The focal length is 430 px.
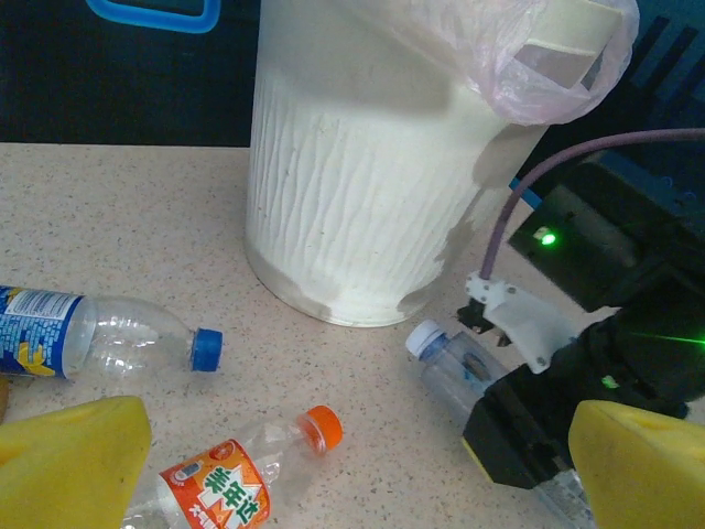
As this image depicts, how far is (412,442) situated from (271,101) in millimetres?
285

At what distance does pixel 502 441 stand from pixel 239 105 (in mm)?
497

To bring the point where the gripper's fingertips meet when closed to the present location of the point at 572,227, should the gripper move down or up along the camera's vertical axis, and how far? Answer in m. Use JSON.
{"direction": "up", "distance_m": 0.052}

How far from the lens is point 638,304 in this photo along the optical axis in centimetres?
21.5

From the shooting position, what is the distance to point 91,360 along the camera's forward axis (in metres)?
0.277

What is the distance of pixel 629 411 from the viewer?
0.082m

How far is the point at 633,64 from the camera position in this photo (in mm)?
620

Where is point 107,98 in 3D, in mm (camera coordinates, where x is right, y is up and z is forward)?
(-281, 189, 487)

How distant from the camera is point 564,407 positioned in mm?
249

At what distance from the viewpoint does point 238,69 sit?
52.9 cm

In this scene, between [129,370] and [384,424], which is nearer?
[129,370]

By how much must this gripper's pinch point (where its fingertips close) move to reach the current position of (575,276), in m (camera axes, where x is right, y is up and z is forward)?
(0.113, 0.028, 0.124)

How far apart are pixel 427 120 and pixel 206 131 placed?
0.397 metres

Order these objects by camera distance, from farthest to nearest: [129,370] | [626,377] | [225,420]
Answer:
1. [225,420]
2. [129,370]
3. [626,377]

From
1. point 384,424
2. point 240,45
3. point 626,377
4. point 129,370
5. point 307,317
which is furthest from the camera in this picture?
point 240,45

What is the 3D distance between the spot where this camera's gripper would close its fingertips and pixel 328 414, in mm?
214

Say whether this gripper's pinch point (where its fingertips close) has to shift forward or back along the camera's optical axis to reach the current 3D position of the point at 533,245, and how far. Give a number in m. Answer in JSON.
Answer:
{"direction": "forward", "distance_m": 0.134}

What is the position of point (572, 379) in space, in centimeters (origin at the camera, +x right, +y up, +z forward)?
(12.7, -6.7, 24.5)

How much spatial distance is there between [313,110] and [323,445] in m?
0.223

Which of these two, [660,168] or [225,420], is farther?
[660,168]

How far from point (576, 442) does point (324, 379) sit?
0.287 m

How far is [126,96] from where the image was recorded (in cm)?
49.4

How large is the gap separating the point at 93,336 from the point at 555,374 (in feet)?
0.961

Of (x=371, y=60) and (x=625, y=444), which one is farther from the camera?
(x=371, y=60)

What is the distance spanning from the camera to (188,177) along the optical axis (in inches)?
20.30

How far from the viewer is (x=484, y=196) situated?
320mm

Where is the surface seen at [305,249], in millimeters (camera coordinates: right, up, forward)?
(-39, 12, 356)
